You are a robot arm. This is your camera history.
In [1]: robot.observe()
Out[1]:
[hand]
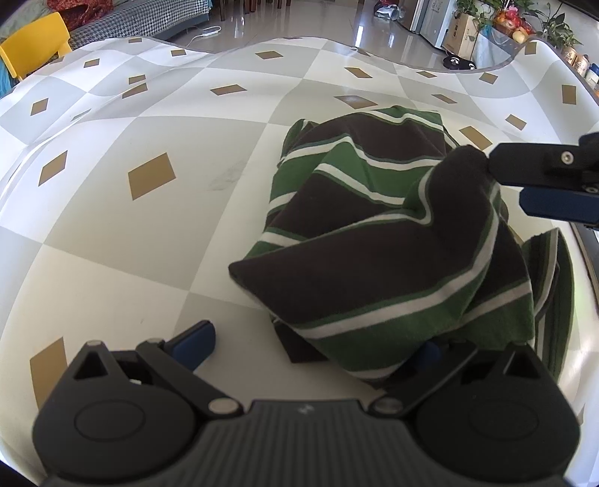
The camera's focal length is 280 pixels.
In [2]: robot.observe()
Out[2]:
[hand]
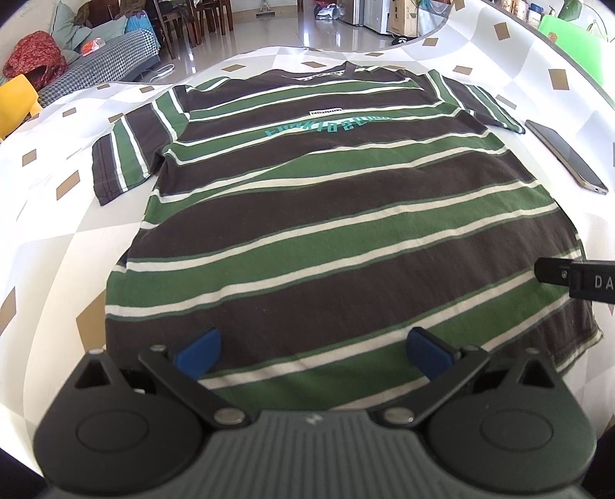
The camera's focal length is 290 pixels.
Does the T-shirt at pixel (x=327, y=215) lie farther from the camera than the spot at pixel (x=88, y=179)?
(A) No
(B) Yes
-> A
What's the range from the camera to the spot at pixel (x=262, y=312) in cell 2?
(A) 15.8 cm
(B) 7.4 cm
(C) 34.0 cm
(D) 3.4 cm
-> A
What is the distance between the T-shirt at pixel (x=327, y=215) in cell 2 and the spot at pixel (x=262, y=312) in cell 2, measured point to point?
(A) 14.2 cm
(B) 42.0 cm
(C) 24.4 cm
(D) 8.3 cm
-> D
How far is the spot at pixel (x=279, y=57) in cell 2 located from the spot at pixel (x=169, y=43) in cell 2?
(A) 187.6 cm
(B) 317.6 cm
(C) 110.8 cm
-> A
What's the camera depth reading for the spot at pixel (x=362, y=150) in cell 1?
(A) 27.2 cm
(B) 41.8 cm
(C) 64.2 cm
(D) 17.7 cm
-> D
